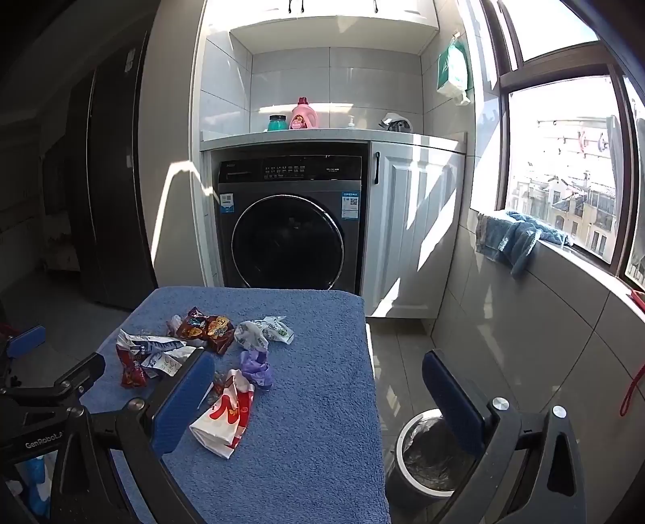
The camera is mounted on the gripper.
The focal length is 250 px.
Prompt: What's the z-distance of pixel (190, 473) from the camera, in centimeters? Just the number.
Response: 21.4

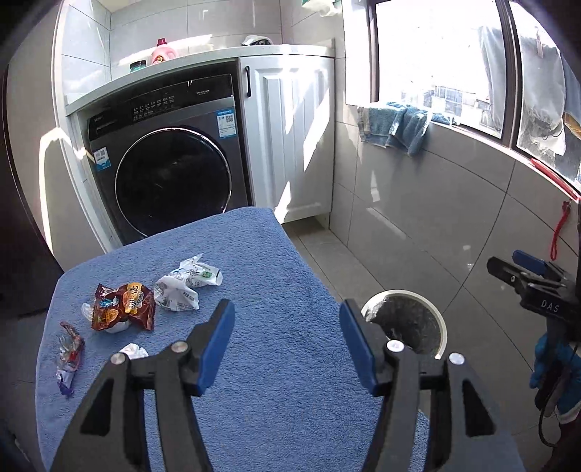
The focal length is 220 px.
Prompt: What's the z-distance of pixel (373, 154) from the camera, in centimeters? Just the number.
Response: 73.3

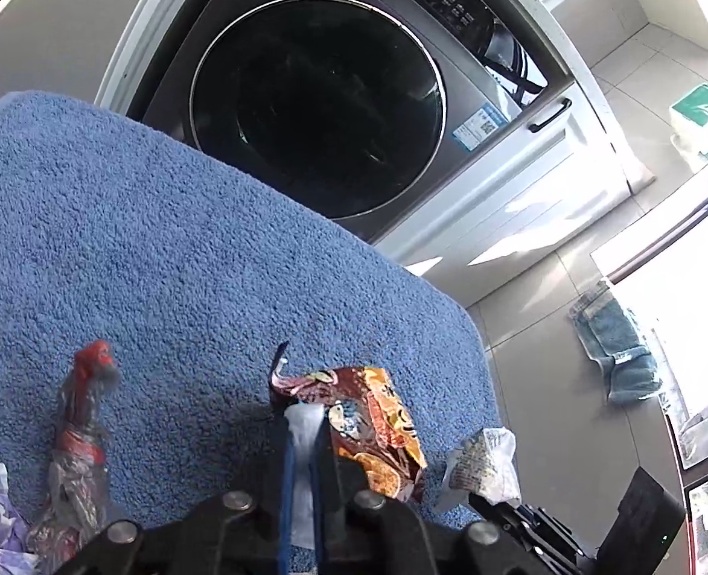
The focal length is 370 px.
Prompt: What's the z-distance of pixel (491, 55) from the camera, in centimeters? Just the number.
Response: 56.5

